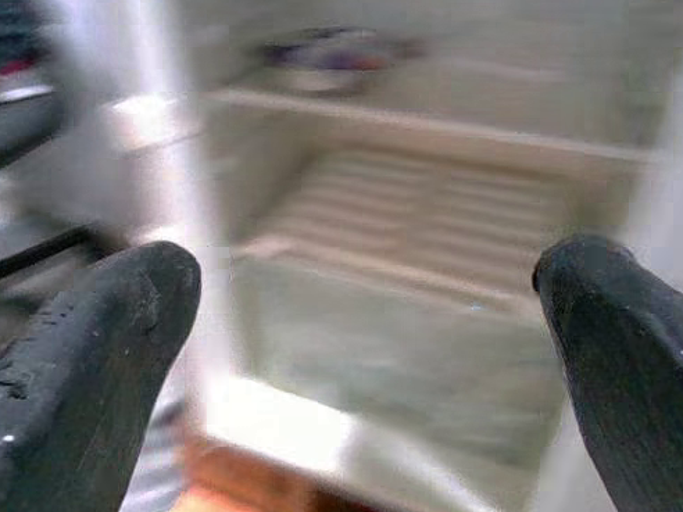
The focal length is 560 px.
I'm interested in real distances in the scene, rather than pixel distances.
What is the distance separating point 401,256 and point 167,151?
242mm

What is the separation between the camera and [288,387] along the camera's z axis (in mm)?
715

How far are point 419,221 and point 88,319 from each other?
54.3cm

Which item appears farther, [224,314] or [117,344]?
[224,314]

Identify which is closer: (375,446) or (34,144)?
(375,446)

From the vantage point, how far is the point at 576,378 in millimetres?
89

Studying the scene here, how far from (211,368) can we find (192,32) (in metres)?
0.36

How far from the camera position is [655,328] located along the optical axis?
0.228ft

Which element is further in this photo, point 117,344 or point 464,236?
point 464,236

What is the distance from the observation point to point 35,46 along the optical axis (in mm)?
923

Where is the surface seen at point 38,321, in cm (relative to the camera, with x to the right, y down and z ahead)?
(-3.7, 0.8, 6.6)

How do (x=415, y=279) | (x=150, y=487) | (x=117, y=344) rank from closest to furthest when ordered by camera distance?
(x=117, y=344), (x=415, y=279), (x=150, y=487)

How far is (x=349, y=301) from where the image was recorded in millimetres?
597

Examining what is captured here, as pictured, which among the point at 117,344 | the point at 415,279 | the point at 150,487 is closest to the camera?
the point at 117,344

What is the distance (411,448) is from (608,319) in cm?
61.4

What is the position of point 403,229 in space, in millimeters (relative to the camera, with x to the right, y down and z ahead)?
(64, -27, 586)

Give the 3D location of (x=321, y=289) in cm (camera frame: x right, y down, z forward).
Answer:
(-2.3, 3.7, 59.9)

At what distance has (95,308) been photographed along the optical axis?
69 mm

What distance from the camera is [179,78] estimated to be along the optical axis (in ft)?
1.44

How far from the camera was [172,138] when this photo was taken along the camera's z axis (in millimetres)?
452

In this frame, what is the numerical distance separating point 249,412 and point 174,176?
0.35m

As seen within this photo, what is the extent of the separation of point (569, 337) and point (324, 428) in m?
0.62

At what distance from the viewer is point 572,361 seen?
0.09m
